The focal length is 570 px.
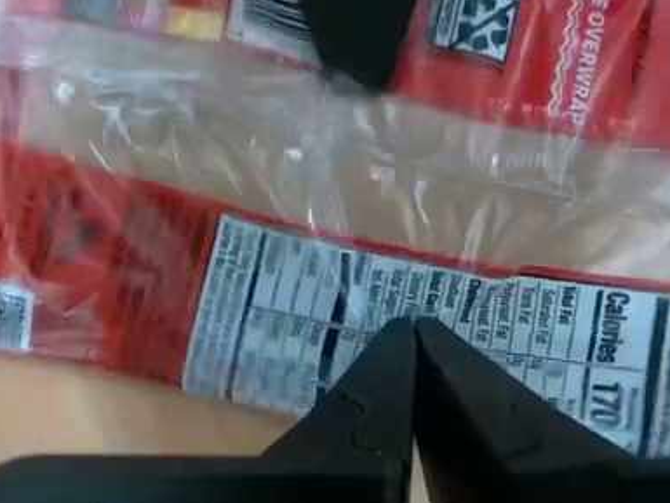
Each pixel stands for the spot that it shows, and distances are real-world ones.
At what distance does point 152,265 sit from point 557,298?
84mm

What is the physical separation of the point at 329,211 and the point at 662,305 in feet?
0.242

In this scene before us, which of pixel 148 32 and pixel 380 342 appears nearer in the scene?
pixel 380 342

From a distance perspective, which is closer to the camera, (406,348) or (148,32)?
(406,348)

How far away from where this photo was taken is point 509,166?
0.119 metres

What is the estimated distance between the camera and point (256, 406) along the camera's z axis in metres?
0.112

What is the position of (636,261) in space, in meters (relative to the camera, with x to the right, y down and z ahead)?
(0.065, 0.002, 0.119)

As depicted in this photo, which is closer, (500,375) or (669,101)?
(500,375)

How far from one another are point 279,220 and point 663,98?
88 mm

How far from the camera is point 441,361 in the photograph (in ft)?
0.274

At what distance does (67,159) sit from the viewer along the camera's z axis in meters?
0.119

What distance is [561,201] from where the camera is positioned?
0.120 m

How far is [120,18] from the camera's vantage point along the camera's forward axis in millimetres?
121

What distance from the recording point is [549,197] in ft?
0.392

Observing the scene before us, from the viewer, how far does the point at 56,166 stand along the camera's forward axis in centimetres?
11.8

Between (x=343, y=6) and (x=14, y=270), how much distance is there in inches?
3.25

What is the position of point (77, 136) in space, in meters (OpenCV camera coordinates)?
(-0.053, -0.024, 0.119)

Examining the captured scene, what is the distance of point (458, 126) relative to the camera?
0.390ft

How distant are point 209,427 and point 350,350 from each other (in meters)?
0.031

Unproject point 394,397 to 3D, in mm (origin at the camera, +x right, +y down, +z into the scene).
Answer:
(8, 19, 72)

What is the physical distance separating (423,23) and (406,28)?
0.42 inches
